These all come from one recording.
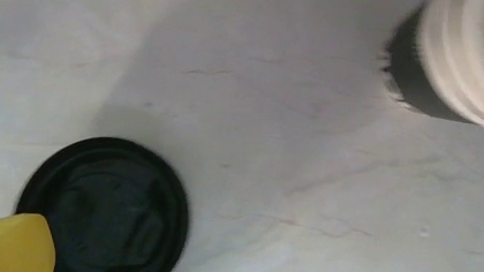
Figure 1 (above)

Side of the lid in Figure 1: left.
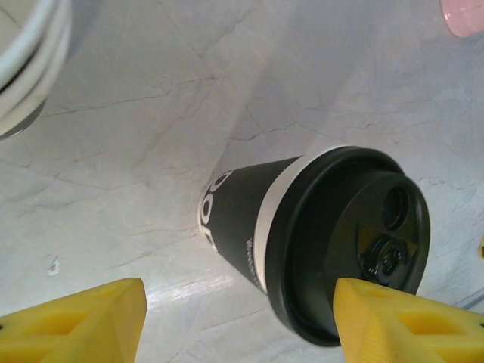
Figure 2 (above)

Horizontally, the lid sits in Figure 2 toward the right.
